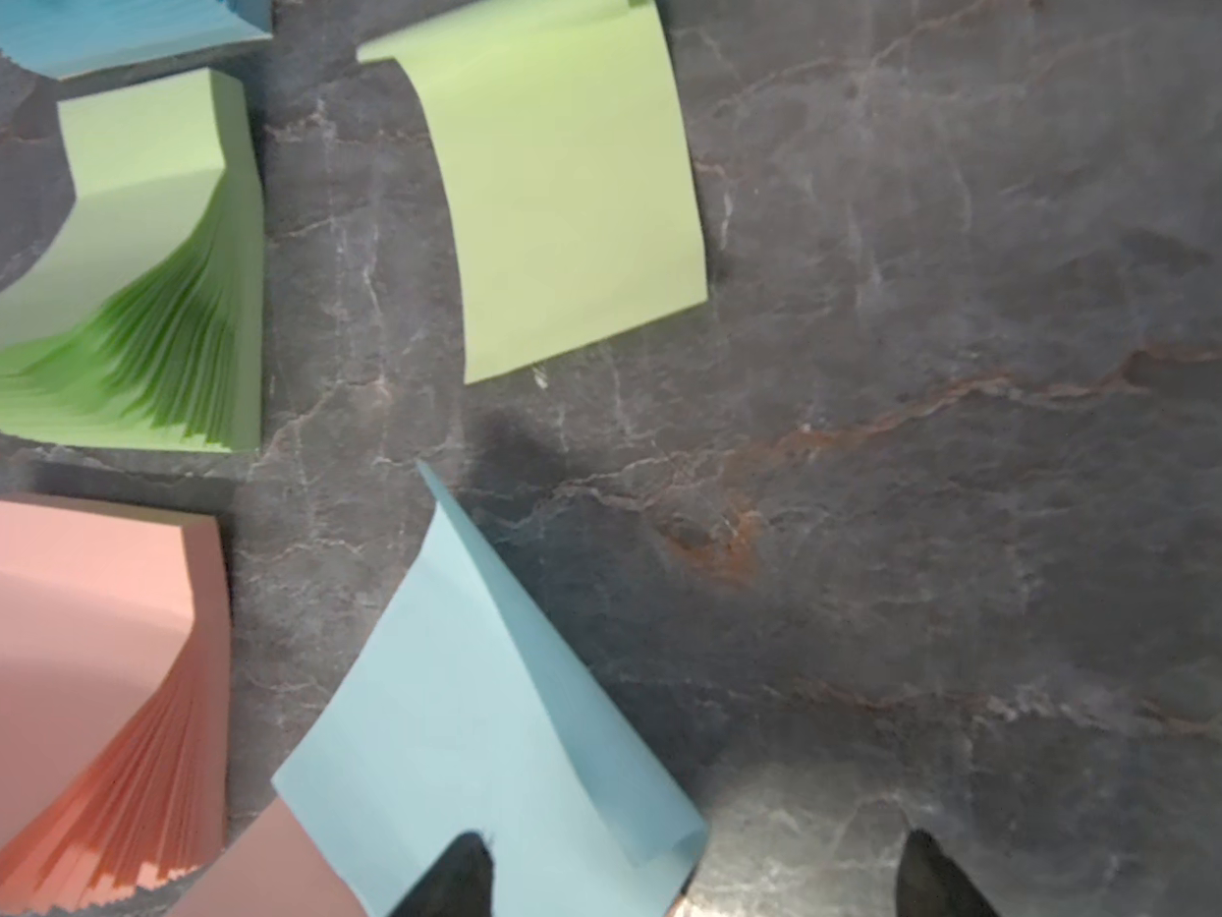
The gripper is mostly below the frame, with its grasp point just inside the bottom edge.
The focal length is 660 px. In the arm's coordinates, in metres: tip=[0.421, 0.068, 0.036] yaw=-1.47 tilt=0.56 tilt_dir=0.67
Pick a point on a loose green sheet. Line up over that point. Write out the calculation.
Loose green sheet: pixel (564, 170)
Where the gripper would land: (733, 803)
Gap right in the picture ≈ -0.032 m
Gap up in the picture ≈ 0.109 m
Picture right, in the arm's axes = (cos(yaw), sin(yaw)) = (cos(-1.47), sin(-1.47)) = (0.101, -0.995)
Picture up, in the arm's axes = (-sin(yaw), cos(yaw)) = (0.995, 0.101)
Move = gap right × picture right + gap up × picture up = -0.032 × (0.101, -0.995) + 0.109 × (0.995, 0.101) = (0.105, 0.043) m
Goal = tip + move = (0.421, 0.068) + (0.105, 0.043) = (0.526, 0.111) m
Distance to move = √(0.105² + 0.043²) = 0.113 m
Lined up before moving (within 0.02 m)? 0.113 ≥ 0.02, so no
